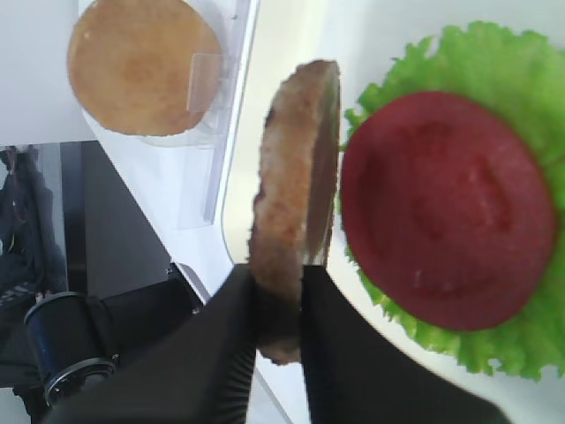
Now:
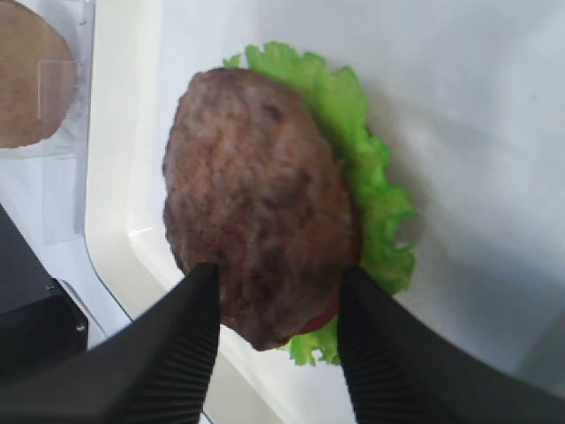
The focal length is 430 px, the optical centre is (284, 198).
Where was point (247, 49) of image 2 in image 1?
[445, 29]
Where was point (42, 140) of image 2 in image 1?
[186, 130]
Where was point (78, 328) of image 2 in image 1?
[194, 311]
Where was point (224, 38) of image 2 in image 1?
[396, 25]
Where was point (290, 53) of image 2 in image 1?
[501, 33]
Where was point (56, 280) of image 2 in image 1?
[175, 265]
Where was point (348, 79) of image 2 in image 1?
out of view
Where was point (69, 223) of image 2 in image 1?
[199, 211]
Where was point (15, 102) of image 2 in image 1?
[169, 92]
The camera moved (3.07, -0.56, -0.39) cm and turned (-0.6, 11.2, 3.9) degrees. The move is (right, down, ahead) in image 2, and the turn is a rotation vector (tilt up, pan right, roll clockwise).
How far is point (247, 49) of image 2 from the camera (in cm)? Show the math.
Same point in image 1: (445, 29)
Lens distortion: small
Corrected for the turn = (445, 29) rotated by (0.6, -11.2, -3.9) degrees = (344, 25)
Disparity in x = 344 - 247 = 97 px
Pixels from centre = 344 - 284 = 60 px
Depth = (focal length * move right - pixels from centre * move ahead) / disparity = (430 * 3.07 - 60 * (-0.39)) / 97 = (1320.1 - (-23.4)) / 97 = 1343.5 / 97 = 13.9 cm
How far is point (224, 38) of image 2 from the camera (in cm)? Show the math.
Same point in image 1: (396, 25)
Lens distortion: small
Corrected for the turn = (396, 25) rotated by (0.6, -11.2, -3.9) degrees = (298, 20)
Disparity in x = 298 - 224 = 74 px
Pixels from centre = 298 - 284 = 14 px
Depth = (focal length * move right - pixels from centre * move ahead) / disparity = (430 * 3.07 - 14 * (-0.39)) / 74 = (1320.1 - (-5.46)) / 74 = 1325.56 / 74 = 17.9 cm
